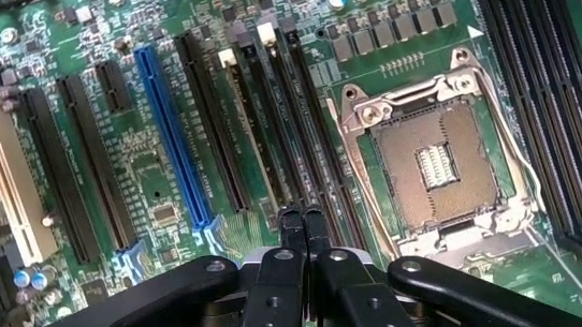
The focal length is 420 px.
Edge to edge, the bare CPU socket spans 1.9 inches.
The camera sees the bare CPU socket at a depth of 8.0 inches.
